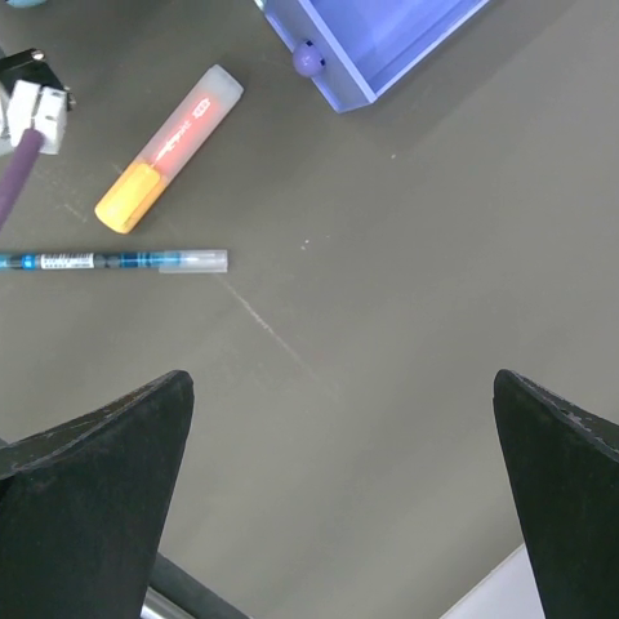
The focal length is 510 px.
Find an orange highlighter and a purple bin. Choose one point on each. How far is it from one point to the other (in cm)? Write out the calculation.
Orange highlighter: at (169, 147), depth ~ 30.3 cm
Purple bin: at (368, 39), depth ~ 32.4 cm
Offset across the image ~ 14.3 cm
Depth offset = 32.4 - 30.3 = 2.1 cm
Straight-line distance = sqrt(offset across the image**2 + depth offset**2) = sqrt(14.3**2 + 2.1**2) = 14.5 cm
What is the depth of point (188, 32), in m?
0.302
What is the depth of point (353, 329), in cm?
37.6
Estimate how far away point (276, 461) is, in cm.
38.8
